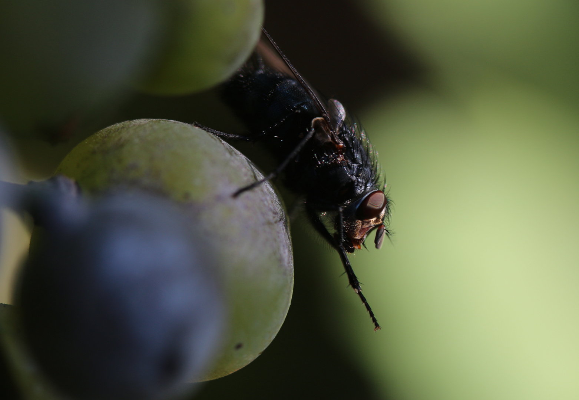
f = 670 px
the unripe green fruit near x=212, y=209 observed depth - 29 mm
